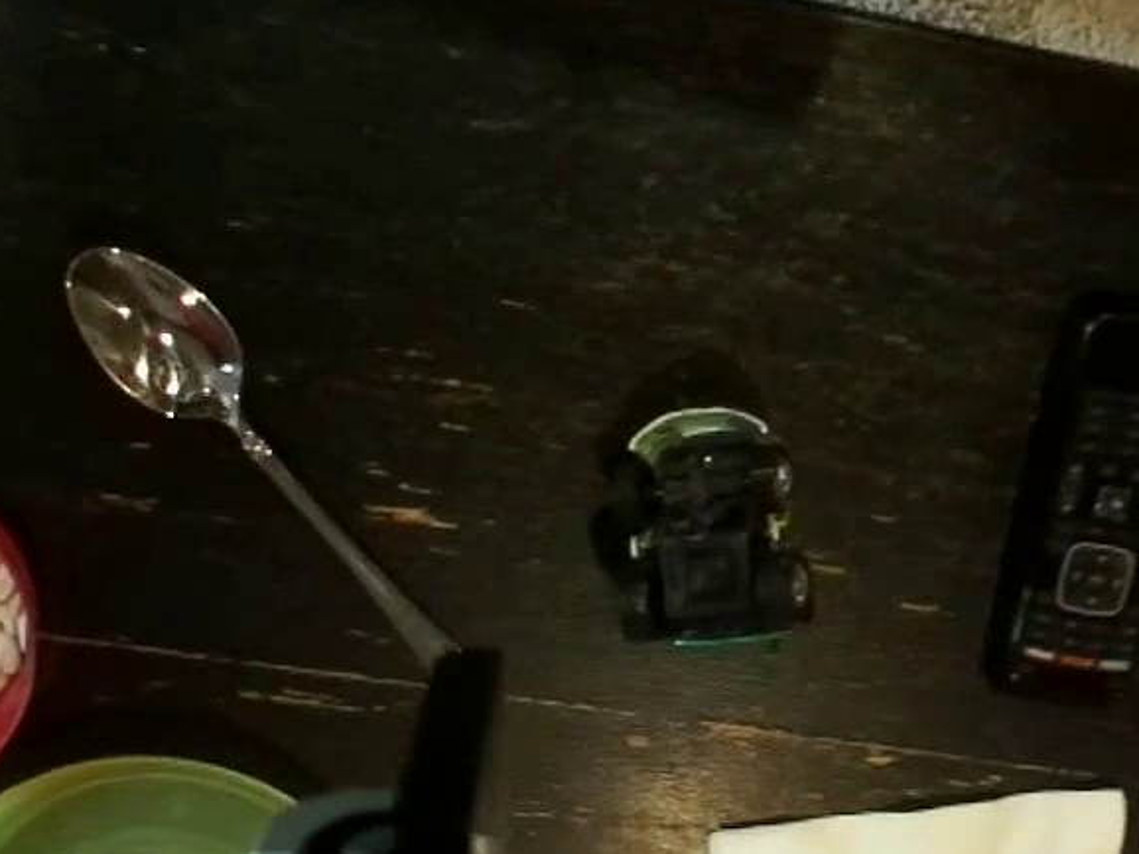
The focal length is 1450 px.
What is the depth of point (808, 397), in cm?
52.1
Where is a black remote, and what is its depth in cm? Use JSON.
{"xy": [1132, 361], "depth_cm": 51.0}
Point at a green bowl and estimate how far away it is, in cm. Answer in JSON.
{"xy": [115, 809], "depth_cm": 53.2}
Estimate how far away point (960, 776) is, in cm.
56.1
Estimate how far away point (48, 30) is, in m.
0.473
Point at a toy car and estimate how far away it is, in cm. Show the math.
Location: (710, 572)
Edge pixels: (678, 410), (720, 639)
Apparent size = √((720 - 678)² + (639 - 410)²) = 233 px
Real size ≈ 8.1 cm
Depth = focal length · real size / apparent size = 1450 · 8.1 / 233 = 50.4 cm
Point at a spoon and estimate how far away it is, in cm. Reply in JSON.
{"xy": [158, 336], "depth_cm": 48.3}
